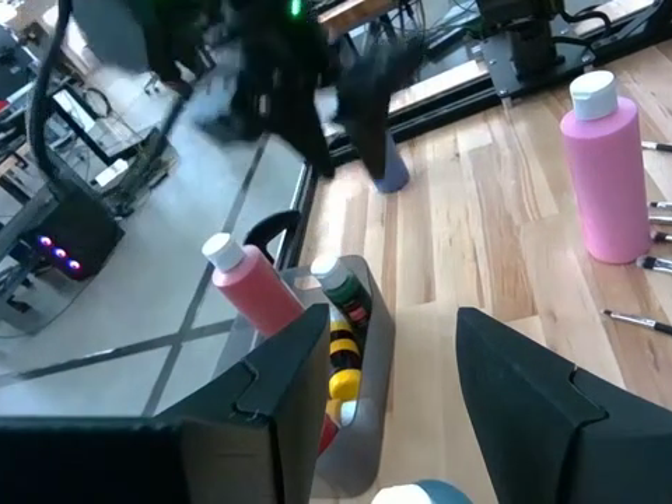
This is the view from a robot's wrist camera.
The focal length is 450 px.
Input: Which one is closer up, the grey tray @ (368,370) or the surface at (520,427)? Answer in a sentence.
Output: Between the grey tray @ (368,370) and the surface at (520,427), the one closer to the camera is the surface at (520,427).
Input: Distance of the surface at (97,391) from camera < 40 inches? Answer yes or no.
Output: no
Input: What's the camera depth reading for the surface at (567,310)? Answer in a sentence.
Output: The surface at (567,310) has a depth from the camera of 14.7 inches.
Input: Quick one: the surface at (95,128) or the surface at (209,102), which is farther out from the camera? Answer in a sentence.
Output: In terms of distance to the camera, between the surface at (209,102) and the surface at (95,128) the larger belongs to the surface at (95,128).
